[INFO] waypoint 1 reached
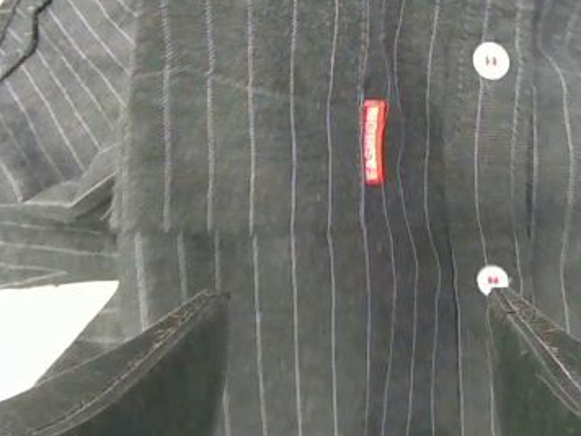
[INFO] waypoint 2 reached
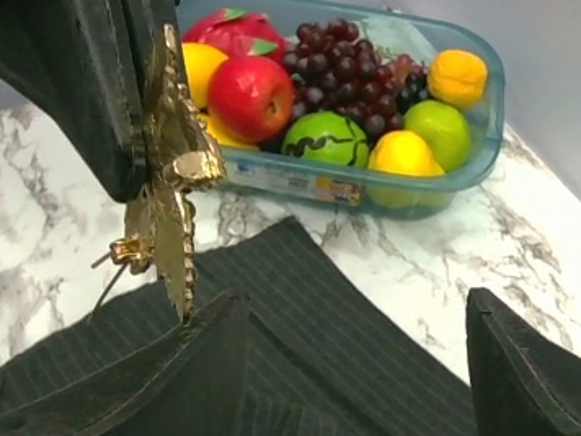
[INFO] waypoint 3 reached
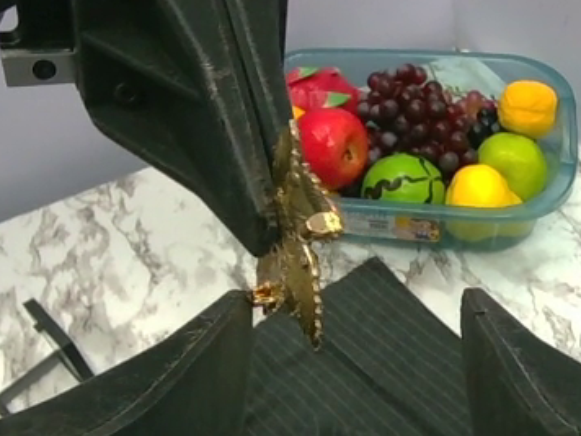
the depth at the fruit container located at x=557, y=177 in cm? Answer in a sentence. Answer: The depth is 56.1 cm.
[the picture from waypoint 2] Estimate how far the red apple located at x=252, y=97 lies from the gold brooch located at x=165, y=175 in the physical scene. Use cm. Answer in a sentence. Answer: They're about 49.1 cm apart.
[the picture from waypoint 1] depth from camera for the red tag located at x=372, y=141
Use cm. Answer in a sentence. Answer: The depth is 19.8 cm.
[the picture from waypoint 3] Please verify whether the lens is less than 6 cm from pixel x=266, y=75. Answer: no
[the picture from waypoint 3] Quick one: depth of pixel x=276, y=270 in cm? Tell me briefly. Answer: Maybe 14.0 cm.
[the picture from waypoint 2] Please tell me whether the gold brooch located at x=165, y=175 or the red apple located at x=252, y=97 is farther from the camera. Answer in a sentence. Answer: The red apple is the farther one.
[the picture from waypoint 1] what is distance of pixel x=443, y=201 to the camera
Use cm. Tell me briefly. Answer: 23.2 cm or so.
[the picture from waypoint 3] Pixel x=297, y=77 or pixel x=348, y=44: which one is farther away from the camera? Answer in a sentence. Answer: I think pixel x=348, y=44.
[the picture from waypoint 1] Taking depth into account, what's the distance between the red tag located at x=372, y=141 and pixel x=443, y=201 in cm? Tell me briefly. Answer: approx 4.9 cm
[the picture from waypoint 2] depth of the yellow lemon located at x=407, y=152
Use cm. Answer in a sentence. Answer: Its depth is about 57.7 cm.
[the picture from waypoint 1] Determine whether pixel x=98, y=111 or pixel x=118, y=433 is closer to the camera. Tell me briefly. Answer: pixel x=118, y=433
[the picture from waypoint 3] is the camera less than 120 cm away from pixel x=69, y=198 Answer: yes
